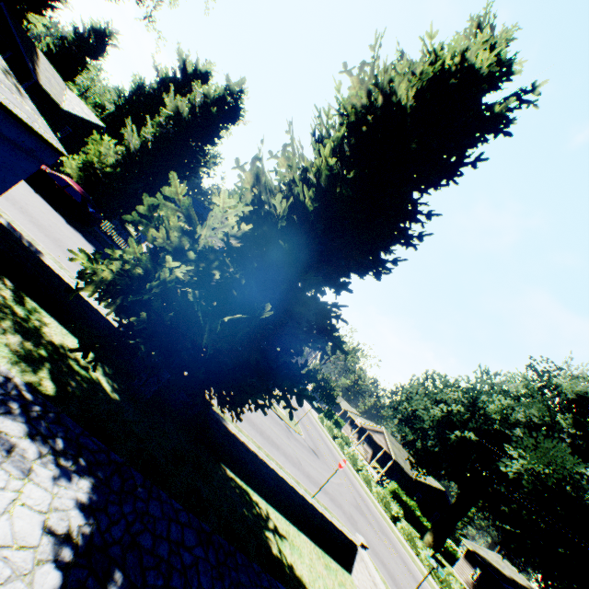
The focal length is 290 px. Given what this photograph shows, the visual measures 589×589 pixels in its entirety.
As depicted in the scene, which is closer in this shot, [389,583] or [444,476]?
[389,583]

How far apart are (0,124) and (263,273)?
591 cm

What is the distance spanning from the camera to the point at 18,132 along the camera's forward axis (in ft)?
14.6

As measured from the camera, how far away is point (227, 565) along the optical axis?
6.11 metres

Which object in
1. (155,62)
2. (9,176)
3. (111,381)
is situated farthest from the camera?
(155,62)

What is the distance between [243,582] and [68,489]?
4116 mm

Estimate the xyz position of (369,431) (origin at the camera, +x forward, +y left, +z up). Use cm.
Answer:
(4934, -1257, -2290)

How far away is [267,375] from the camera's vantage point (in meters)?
8.12

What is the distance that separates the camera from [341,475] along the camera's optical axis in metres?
25.5

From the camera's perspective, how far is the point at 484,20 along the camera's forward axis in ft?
30.3

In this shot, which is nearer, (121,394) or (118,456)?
(118,456)

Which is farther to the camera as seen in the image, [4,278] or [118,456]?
[4,278]

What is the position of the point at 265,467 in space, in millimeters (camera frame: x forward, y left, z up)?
(10281, 1012, -6056)

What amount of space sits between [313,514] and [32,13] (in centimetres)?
5394

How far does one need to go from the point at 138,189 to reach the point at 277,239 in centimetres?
2008

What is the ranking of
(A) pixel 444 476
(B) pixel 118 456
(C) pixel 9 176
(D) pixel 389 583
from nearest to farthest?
(C) pixel 9 176
(B) pixel 118 456
(D) pixel 389 583
(A) pixel 444 476

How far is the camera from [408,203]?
770 centimetres

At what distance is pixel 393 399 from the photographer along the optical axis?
140ft

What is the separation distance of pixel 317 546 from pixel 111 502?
8550 mm

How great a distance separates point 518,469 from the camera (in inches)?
932

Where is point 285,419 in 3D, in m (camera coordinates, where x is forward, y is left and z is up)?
(23.89, 0.71, -10.12)

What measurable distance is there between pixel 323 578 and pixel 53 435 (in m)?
8.86

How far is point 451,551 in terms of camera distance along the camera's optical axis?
40.3 m
